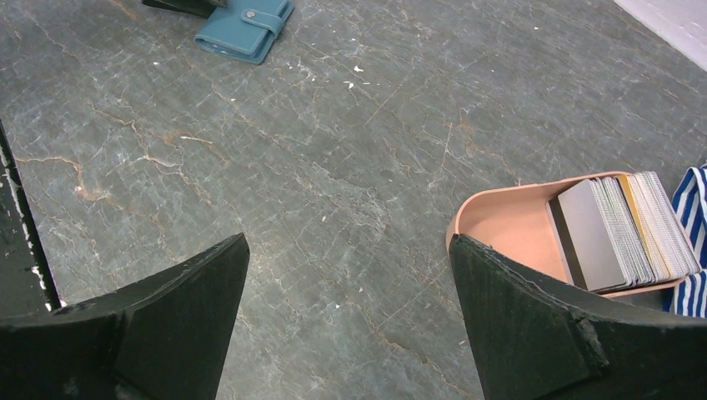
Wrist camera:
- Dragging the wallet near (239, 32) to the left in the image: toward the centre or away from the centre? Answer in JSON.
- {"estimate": "away from the centre"}
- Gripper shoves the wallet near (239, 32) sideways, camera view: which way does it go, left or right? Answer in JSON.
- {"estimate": "left"}
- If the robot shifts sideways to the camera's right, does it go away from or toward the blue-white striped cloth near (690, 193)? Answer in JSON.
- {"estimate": "toward"}
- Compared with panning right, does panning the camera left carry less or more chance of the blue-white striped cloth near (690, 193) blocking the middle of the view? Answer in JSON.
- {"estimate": "less"}
